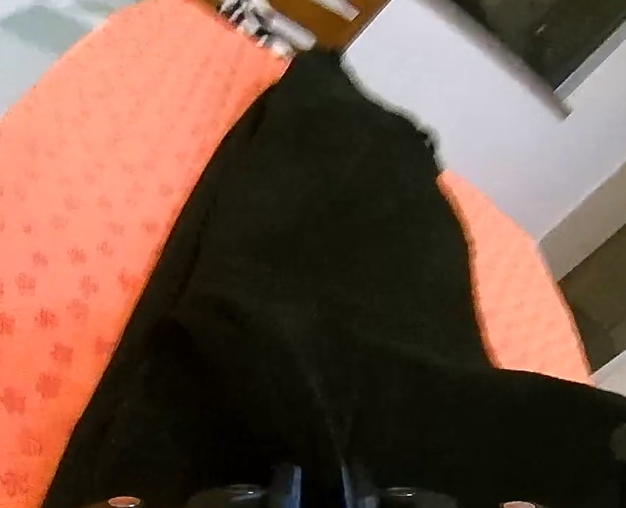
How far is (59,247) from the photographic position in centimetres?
24.9

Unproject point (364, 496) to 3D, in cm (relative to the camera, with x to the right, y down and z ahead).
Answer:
(1.0, 4.5, 9.4)

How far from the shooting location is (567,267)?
2.368m

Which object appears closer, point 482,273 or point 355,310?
point 355,310

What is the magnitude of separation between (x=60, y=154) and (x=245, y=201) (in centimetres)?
11.5

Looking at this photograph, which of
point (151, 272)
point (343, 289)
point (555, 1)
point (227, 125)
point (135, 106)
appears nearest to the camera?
point (151, 272)

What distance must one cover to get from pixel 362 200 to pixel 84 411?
26.1 cm

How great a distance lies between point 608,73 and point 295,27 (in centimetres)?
138.1

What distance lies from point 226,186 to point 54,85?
0.475 feet

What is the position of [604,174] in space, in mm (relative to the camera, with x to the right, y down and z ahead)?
(1233, -376, 2074)

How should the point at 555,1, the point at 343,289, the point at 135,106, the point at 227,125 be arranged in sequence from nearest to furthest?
the point at 343,289, the point at 135,106, the point at 227,125, the point at 555,1

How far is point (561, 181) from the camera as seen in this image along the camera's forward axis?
6.964 ft

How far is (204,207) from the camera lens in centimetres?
31.3

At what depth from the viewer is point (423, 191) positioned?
474 mm

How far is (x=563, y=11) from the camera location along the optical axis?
179.1cm

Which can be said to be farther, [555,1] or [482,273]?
[555,1]

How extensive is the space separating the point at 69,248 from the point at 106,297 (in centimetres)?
3.4

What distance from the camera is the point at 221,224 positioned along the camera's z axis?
0.973ft

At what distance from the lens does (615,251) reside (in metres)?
2.960

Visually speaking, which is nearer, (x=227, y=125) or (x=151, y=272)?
(x=151, y=272)

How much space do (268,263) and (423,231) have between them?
0.172 meters

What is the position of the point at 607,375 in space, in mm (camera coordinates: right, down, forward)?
(1019, 390, 1646)

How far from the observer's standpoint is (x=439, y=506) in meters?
0.087
